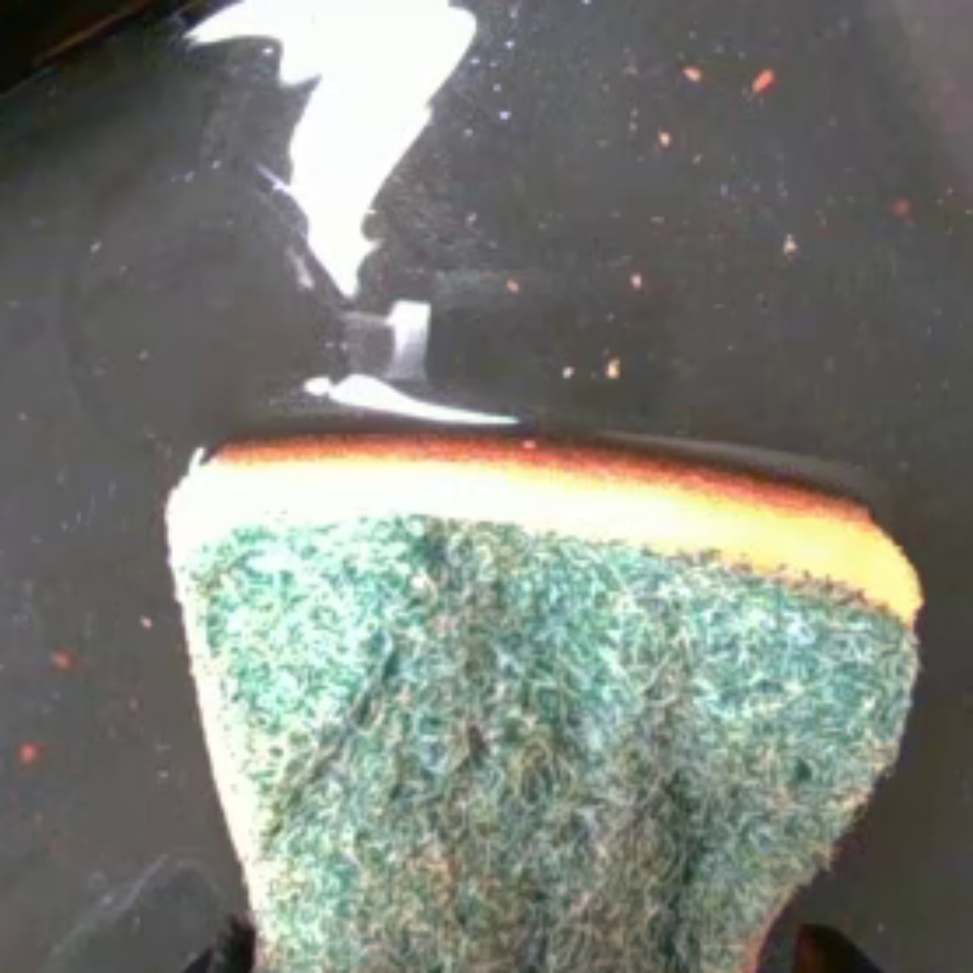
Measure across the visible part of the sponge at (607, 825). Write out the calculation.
Physical size ≈ 4.5 cm
Endpoints: (229, 825), (848, 825)
Size in the image = 848 - 229 = 619 px
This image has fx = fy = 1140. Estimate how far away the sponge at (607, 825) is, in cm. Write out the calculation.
Depth = focal length × physical size / size in the image = 1140 × 4.5 / 619 = 8.3 cm
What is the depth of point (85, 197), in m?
0.10
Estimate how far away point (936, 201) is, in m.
0.10
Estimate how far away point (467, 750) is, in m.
0.08
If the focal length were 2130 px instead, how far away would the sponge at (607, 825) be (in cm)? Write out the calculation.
Depth = focal length × physical size / size in the image = 2130 × 4.5 / 619 = 15.5 cm
